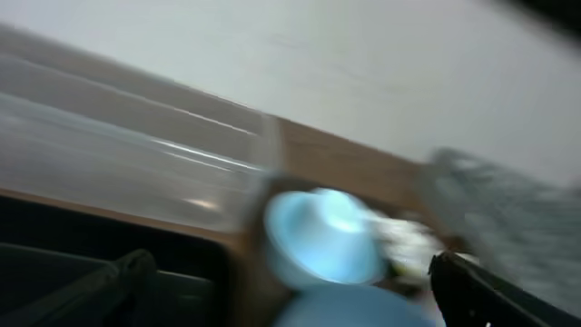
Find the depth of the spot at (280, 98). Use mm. Estimated at 614 mm.
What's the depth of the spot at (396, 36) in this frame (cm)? About 57.4 cm.
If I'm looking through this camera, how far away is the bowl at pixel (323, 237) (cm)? That's 27.1 cm.
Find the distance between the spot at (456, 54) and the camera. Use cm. 60.5 cm from the camera.
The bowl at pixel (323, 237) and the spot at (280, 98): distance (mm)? It's about 403 mm.
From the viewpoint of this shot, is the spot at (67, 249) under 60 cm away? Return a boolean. true
